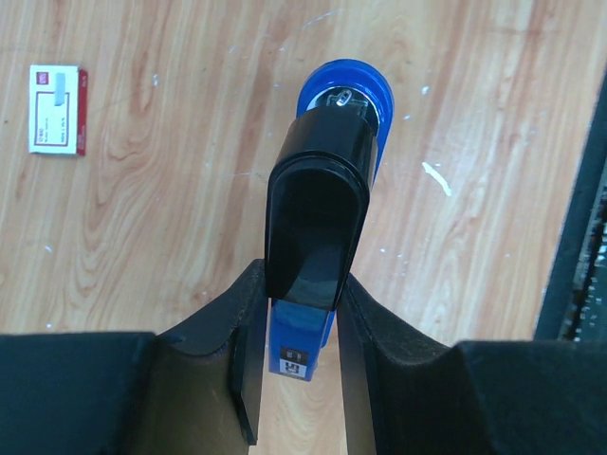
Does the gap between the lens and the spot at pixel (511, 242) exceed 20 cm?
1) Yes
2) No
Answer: 1) Yes
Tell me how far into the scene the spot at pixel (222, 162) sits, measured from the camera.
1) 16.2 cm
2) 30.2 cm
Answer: 2) 30.2 cm
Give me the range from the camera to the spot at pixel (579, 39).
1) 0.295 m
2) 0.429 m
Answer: 1) 0.295 m
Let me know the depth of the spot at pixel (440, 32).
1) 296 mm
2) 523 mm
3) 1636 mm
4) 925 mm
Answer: 1) 296 mm
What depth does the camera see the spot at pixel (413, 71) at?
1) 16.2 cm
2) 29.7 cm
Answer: 2) 29.7 cm
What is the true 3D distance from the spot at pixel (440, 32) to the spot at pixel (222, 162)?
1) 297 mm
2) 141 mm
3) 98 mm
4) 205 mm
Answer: 4) 205 mm
